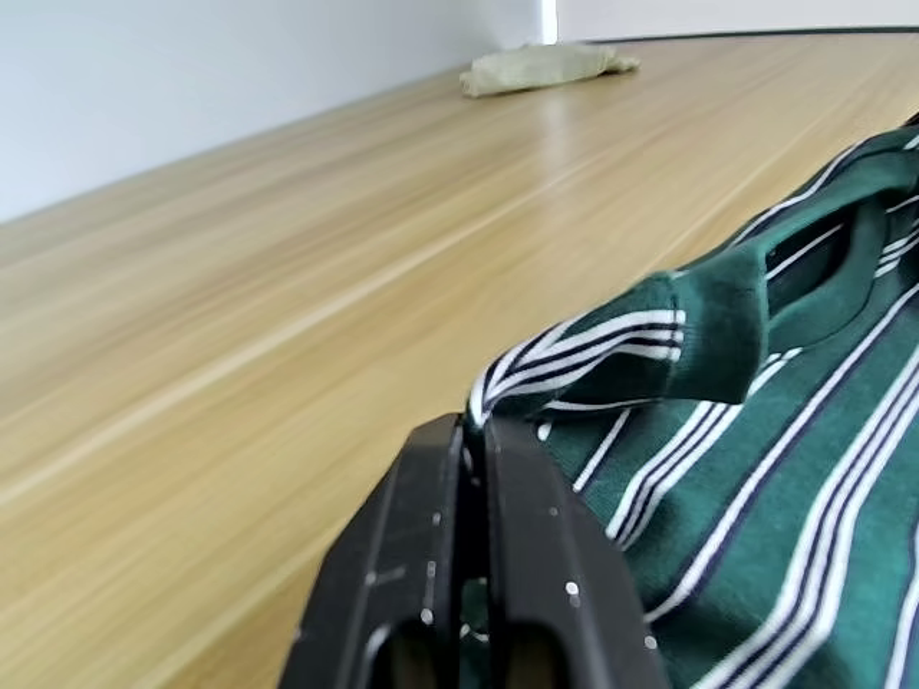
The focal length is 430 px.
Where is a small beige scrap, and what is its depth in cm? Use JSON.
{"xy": [585, 61], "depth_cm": 53.9}
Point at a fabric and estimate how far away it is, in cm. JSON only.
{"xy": [735, 472], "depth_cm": 12.3}
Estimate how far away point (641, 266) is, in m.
0.236
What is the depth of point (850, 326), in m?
0.162
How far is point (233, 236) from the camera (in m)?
0.351
